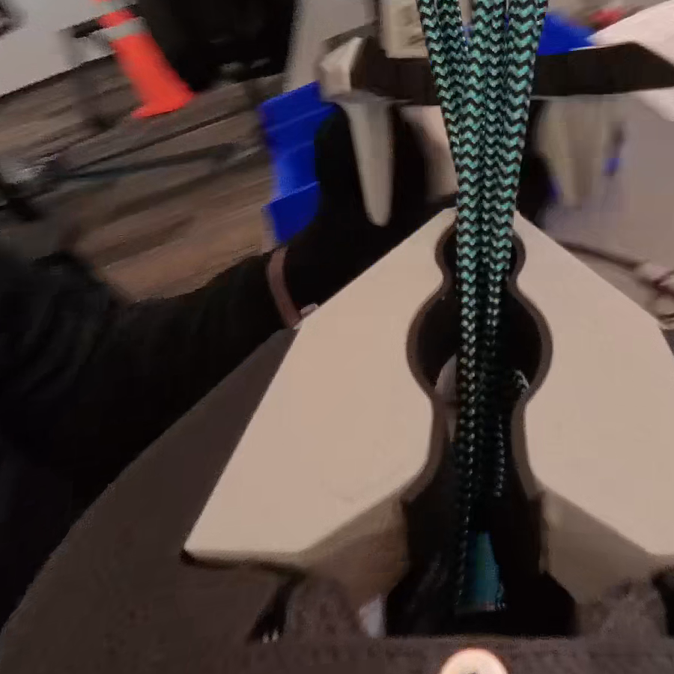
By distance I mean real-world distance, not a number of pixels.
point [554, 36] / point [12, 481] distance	50.3 centimeters
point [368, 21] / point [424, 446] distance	121.7 centimeters
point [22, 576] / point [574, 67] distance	37.3 centimeters
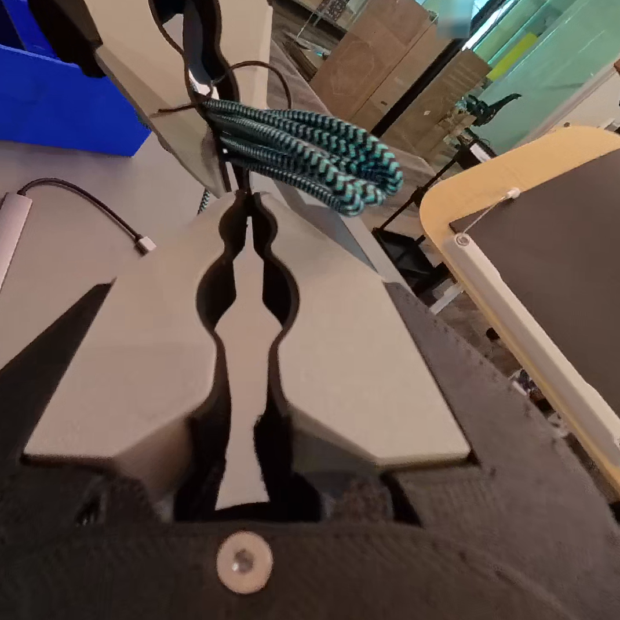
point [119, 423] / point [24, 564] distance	2.1 centimeters
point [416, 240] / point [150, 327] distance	262.4 centimeters
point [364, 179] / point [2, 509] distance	8.7 centimeters
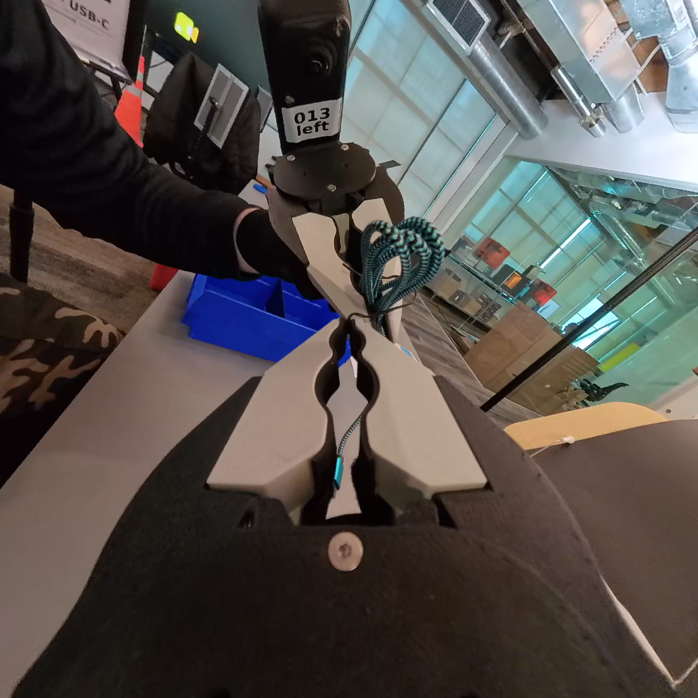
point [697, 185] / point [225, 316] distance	379.3 centimeters
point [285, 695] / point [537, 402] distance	452.9 centimeters
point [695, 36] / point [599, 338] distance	390.9 centimeters
